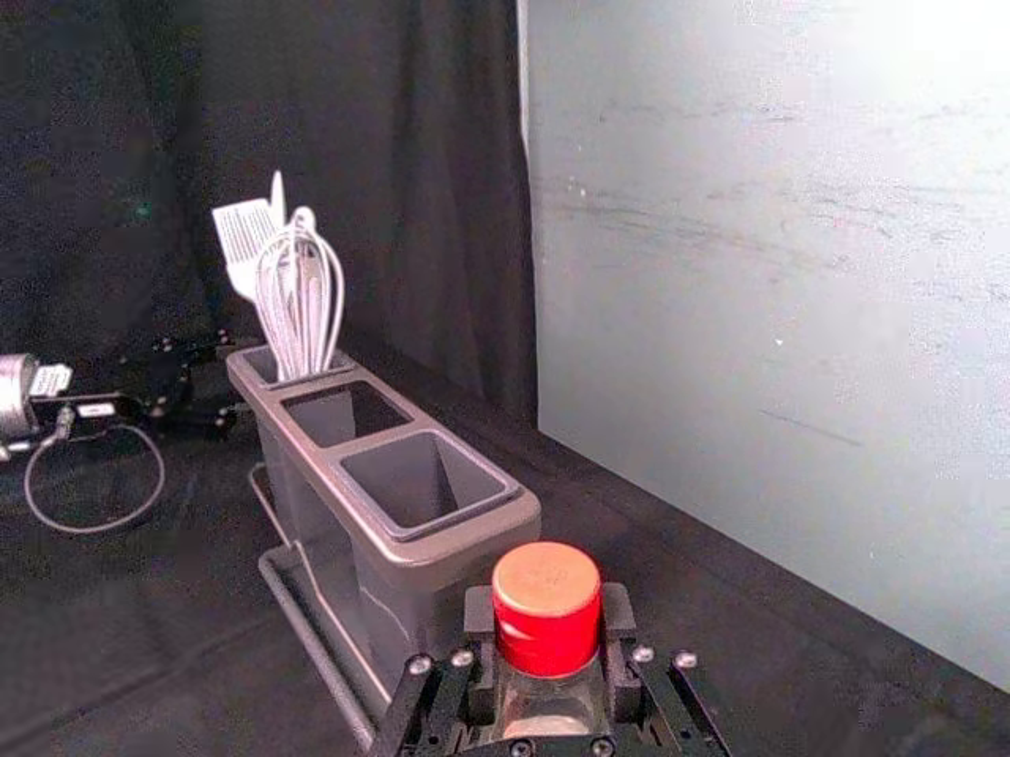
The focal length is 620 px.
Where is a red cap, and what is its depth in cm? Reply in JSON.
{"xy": [548, 592], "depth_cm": 14.2}
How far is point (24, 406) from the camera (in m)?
0.42
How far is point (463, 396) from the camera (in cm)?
68.7
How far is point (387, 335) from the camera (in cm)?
101.1
